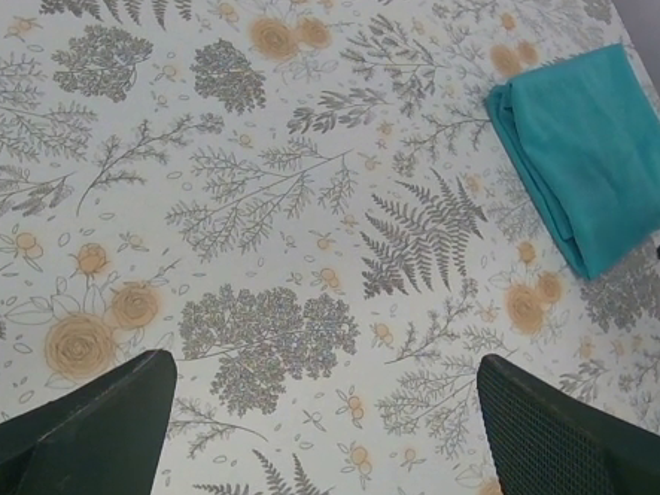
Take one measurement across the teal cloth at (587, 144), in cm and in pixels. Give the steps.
Physical size ≈ 20.1 cm
Opposite edges: (548, 67), (638, 244)
Size in the image = √((638 − 548)² + (244 − 67)²) = 199 px
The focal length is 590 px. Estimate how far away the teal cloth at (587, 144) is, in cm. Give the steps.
Depth = focal length × physical size ÷ size in the image = 590 × 20.1 ÷ 199 = 59.6 cm
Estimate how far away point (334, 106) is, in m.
0.48
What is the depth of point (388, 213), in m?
0.48
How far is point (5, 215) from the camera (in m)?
0.35
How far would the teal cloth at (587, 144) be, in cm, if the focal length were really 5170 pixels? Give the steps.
Depth = focal length × physical size ÷ size in the image = 5170 × 20.1 ÷ 199 = 522.2 cm
